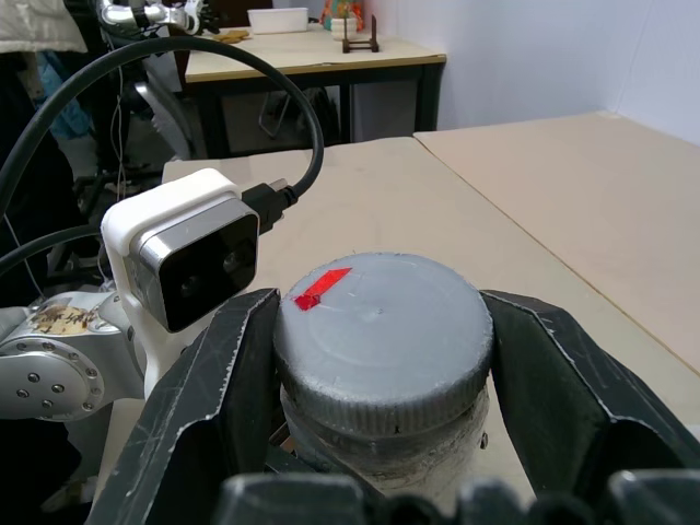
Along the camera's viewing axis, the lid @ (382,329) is 4 in out.
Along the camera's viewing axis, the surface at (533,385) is 3 in out.
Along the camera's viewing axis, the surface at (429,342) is 3 in out.
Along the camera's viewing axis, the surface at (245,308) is 3 in out.
